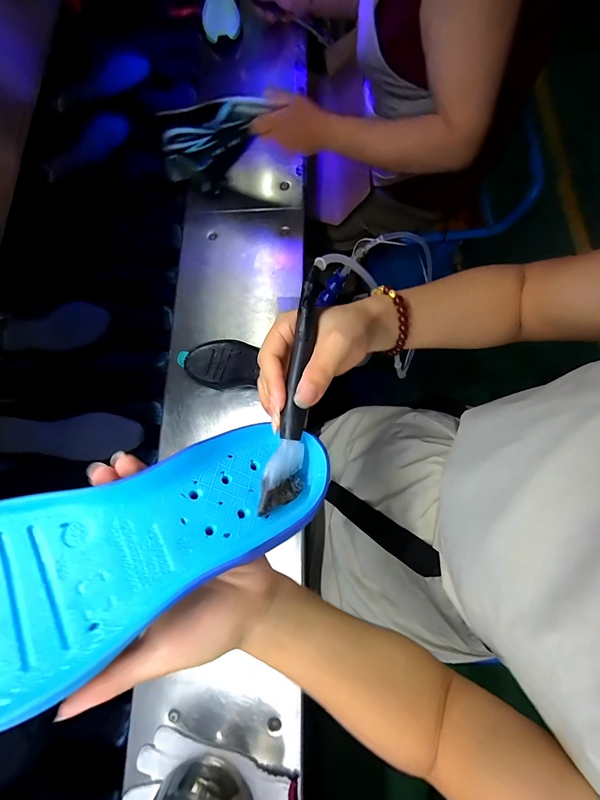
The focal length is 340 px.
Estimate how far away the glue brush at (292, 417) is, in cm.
24.1
